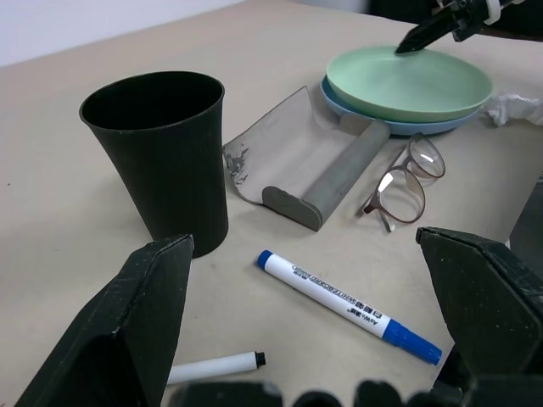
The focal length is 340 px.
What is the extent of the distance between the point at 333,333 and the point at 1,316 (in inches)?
8.42

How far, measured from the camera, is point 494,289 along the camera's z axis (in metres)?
0.069

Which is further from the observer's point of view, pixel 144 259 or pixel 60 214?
pixel 60 214

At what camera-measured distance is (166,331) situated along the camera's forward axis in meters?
0.076

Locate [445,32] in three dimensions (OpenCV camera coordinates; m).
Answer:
(0.215, -0.215, 0.409)

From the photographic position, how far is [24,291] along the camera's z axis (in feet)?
0.749

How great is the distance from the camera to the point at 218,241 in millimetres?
248

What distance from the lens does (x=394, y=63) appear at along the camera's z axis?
18.37 inches

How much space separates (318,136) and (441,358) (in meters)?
0.236

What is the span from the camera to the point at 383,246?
24.9 cm

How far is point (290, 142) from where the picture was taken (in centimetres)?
33.3

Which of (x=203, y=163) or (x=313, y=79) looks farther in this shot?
(x=313, y=79)

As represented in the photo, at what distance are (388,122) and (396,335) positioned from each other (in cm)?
22.6

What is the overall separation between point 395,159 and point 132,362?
308mm

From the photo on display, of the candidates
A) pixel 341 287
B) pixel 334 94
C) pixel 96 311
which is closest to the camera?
pixel 96 311

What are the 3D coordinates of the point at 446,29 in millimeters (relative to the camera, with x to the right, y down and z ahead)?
(213, -215, 402)

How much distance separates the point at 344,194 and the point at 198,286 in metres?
0.139

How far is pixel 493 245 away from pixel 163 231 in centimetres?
19.3

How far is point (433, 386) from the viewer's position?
180 millimetres

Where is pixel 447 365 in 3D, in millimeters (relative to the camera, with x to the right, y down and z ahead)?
(100, 91, 188)

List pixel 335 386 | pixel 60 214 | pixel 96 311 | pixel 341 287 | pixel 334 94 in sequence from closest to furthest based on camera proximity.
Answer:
pixel 96 311, pixel 335 386, pixel 341 287, pixel 60 214, pixel 334 94

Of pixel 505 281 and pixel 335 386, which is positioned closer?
pixel 505 281

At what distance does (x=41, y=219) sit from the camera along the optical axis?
0.911 feet
